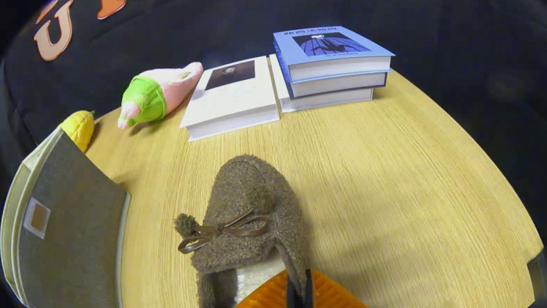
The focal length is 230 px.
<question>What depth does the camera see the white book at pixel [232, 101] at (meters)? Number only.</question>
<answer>0.378</answer>
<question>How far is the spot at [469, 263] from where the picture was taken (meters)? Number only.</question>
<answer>0.135</answer>
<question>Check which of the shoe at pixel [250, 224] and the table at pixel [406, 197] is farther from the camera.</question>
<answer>table</answer>
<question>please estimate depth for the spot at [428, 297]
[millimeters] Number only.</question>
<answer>128</answer>
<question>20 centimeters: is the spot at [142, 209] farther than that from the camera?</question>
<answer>yep</answer>
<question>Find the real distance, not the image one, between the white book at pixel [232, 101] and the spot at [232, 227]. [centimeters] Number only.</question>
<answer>28.4</answer>
